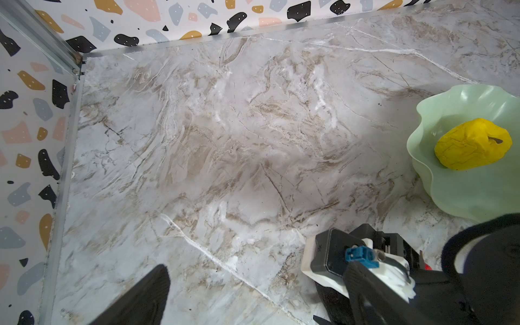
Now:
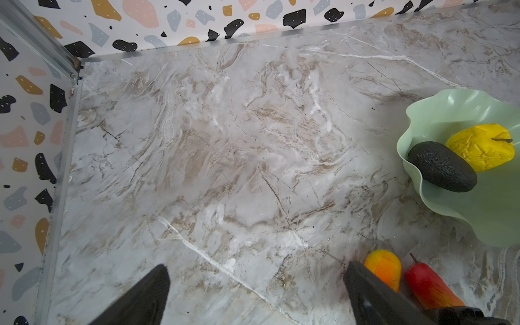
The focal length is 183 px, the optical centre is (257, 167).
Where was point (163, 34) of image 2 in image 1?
[165, 28]
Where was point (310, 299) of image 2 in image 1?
[313, 298]
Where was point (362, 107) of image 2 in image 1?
[368, 103]
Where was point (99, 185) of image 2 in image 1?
[101, 181]
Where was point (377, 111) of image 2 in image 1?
[384, 107]
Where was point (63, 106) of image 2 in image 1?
[65, 102]
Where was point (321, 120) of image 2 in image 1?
[325, 116]
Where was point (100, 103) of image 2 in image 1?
[101, 99]
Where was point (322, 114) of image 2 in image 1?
[327, 110]
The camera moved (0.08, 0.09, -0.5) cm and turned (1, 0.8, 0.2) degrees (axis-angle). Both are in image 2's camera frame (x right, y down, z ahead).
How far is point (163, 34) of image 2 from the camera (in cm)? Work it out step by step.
Same point in image 1: (165, 28)
Lens distortion: small, but non-square pixels can throw off triangulation
Depth ~ 41.2 cm
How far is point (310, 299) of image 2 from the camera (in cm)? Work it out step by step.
Same point in image 1: (313, 298)
Lens distortion: small, but non-square pixels can throw off triangulation
Depth ~ 25.7 cm
